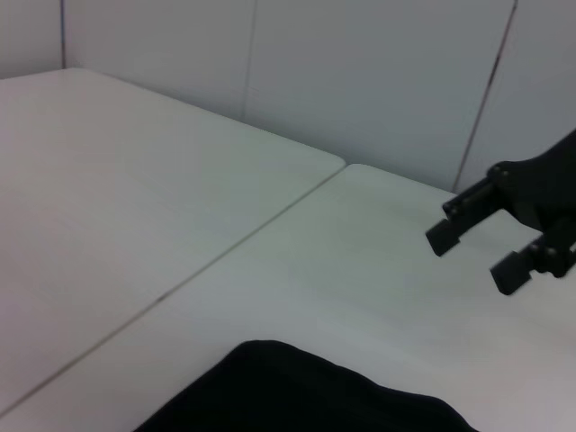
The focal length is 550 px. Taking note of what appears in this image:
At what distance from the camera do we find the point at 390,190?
0.800 metres

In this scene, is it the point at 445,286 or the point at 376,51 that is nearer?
the point at 445,286

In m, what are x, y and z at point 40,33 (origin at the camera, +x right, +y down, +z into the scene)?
(-0.422, -0.325, 0.970)

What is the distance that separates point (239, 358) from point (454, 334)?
21.5 cm

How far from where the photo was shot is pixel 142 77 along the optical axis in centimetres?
100.7

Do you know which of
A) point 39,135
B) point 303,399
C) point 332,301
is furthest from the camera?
point 39,135

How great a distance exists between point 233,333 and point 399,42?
529 millimetres

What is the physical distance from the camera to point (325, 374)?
439 mm

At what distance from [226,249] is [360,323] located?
165 millimetres

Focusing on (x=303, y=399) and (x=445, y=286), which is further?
(x=445, y=286)

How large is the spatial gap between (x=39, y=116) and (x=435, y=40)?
581mm

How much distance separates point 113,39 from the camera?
99.5cm

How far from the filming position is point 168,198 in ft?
2.182

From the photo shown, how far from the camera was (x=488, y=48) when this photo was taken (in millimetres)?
759

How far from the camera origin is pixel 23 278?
48.9cm

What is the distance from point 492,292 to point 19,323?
1.531ft

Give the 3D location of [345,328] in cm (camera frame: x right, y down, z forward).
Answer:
(5.8, 10.1, 50.4)

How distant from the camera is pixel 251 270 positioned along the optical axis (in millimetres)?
562

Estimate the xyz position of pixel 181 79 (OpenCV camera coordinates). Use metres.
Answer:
(-0.178, -0.248, 0.977)

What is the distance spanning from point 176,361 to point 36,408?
10.3cm

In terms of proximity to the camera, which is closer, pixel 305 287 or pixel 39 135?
pixel 305 287

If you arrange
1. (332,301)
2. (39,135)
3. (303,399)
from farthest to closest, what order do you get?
(39,135) → (332,301) → (303,399)

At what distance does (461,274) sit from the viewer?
0.626 metres
